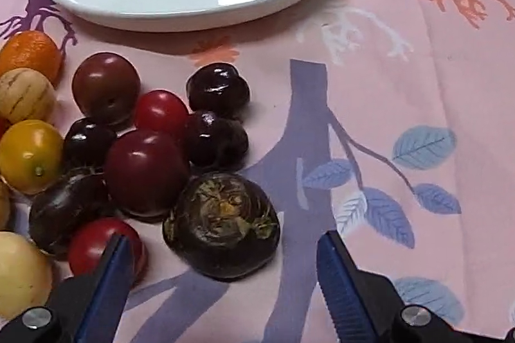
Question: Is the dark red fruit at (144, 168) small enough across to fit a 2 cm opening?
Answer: No.

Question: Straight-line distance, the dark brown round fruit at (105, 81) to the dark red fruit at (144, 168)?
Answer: 6.4 cm.

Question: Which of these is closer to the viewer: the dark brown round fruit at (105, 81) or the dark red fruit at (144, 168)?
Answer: The dark red fruit.

